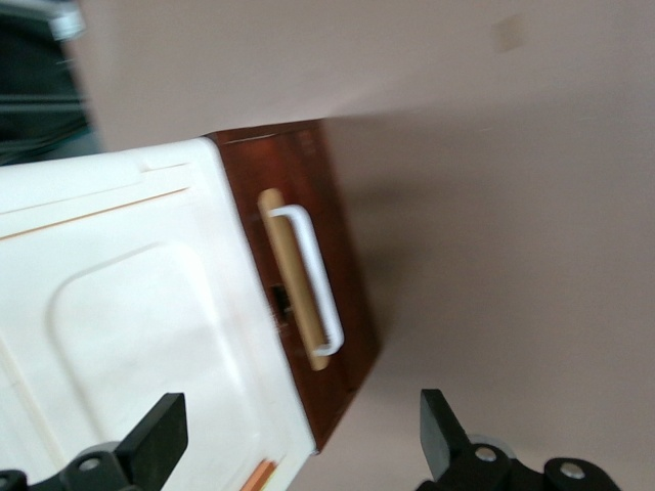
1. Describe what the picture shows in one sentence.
A tilted view shows a white cabinet-like piece with a dark brown wooden side bearing a white handle and a pale wood strip, against a plain beige surface, with black gripper fingers at the bottom.
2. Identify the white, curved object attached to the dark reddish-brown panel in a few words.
A pull handle
3. Compute the depth of the white cabinet near 123,307 in camera coordinates. [cm]
~26.4 centimeters
4. Point 409,422 is how far from the camera? [cm]
~62.5 centimeters
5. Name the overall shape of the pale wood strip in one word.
Oblong
6. is the pale wood strip near 290,276 closer than 70 centimeters to the camera
yes
7. Taking point 532,112 as the reference, how far behind it is point 344,74 in depth? [cm]
~7.3 centimeters
